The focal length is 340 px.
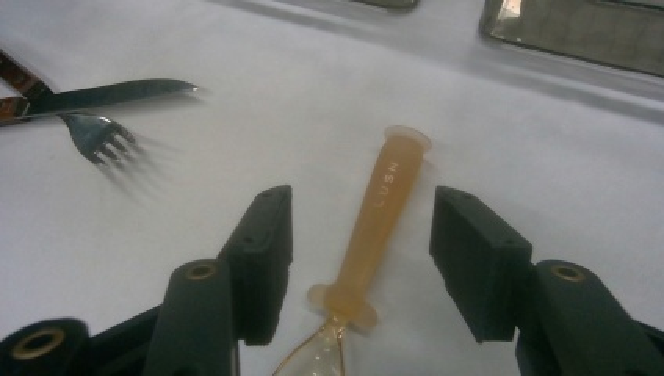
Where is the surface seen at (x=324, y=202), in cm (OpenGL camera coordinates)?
(-0.3, -0.6, -15.2)

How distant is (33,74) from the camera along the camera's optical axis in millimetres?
213

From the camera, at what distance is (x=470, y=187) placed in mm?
146

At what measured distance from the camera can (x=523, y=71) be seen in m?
0.164

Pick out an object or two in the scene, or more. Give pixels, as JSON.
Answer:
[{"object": "clear-bowled spoon", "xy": [379, 220]}]

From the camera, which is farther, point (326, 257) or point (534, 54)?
point (534, 54)

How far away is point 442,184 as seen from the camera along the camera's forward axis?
148 millimetres

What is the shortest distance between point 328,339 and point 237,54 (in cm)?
16.0

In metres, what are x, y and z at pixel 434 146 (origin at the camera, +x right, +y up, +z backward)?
(0.047, 0.019, -0.156)

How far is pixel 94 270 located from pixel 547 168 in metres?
0.206

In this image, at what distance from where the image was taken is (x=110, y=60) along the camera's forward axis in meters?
0.209

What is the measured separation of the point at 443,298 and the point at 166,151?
0.149 meters

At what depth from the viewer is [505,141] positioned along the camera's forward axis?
15.2 cm

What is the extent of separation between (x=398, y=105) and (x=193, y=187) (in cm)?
10.8

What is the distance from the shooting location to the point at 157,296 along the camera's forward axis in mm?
146

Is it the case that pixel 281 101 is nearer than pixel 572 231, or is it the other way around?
pixel 572 231

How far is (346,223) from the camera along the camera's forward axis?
0.482 feet

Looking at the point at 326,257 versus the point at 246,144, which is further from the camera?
the point at 246,144
